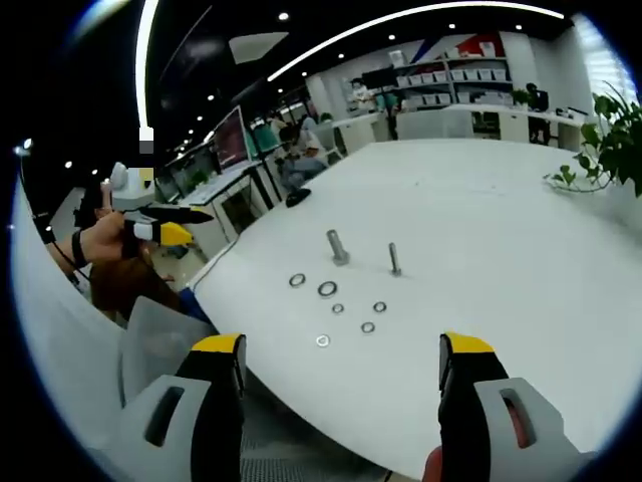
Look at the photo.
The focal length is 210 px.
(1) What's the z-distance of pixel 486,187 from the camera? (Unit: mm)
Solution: About 433 millimeters.
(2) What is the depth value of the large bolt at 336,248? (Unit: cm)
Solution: About 38.2 centimeters.
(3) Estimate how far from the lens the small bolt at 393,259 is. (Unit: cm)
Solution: About 31.6 centimeters.
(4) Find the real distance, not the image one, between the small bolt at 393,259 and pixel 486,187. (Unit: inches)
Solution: About 14.8 inches.
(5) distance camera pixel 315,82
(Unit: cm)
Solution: About 391.0 centimeters.
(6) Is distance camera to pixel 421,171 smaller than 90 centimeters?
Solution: Yep.
